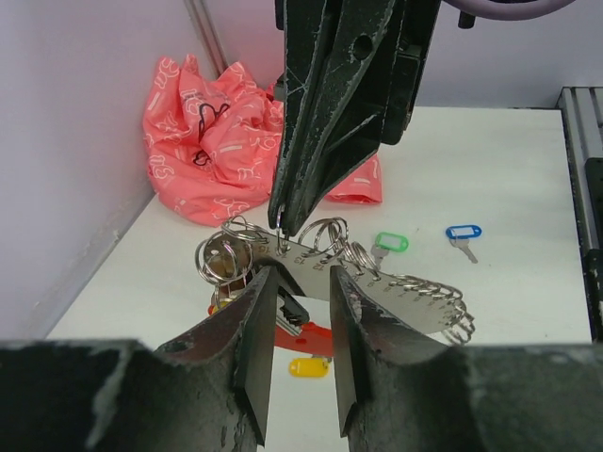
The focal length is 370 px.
<question>In the camera's view, would moving the gripper a little to the left bring it sideways nearer to the green-tagged key at (388, 240)?</question>
<answer>no</answer>
<question>Which of the gripper's sides, right or left, faces away from the green-tagged key at (388, 240) from the wrist camera's view?</question>
<answer>left</answer>
<question>If a horizontal line sweeps up the photo from its bottom edge, which would it touch first, the green-tagged key at (388, 240) or the yellow tag at (304, 367)?</question>
<answer>the yellow tag</answer>
